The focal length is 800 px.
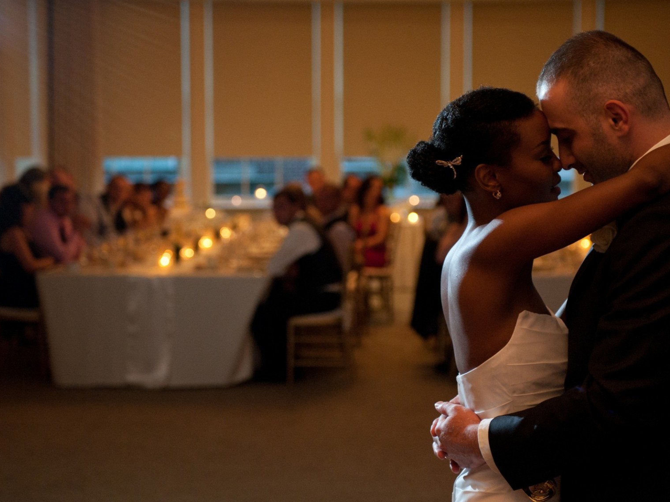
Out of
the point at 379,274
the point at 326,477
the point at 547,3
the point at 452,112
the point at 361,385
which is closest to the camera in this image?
the point at 452,112

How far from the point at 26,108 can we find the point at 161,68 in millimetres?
2522

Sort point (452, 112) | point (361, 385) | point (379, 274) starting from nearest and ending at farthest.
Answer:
point (452, 112) → point (361, 385) → point (379, 274)

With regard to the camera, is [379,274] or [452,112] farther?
[379,274]

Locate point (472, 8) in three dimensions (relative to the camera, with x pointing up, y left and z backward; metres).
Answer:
(3.56, -2.01, -11.78)

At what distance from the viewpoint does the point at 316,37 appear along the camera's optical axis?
12034mm

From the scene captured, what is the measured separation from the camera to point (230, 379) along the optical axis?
204 inches

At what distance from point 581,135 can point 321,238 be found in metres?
4.17

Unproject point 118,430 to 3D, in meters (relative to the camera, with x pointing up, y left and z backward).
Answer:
(-0.95, 1.15, -4.27)

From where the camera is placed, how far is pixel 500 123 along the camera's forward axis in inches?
52.9

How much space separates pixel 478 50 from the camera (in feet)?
38.6

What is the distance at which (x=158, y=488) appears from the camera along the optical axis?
136 inches

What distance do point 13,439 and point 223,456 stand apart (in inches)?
44.8

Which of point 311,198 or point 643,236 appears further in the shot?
point 311,198

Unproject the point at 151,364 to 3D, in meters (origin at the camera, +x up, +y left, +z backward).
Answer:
(-0.73, 1.16, -5.13)

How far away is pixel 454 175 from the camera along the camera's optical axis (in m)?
1.42

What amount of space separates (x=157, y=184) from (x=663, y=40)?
6198 mm

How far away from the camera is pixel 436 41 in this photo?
1209 cm

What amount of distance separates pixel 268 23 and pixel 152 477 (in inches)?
372

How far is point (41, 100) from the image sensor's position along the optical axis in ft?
34.3

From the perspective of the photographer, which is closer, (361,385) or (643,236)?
(643,236)

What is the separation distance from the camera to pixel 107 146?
12009mm

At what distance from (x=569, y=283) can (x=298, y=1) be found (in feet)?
26.9
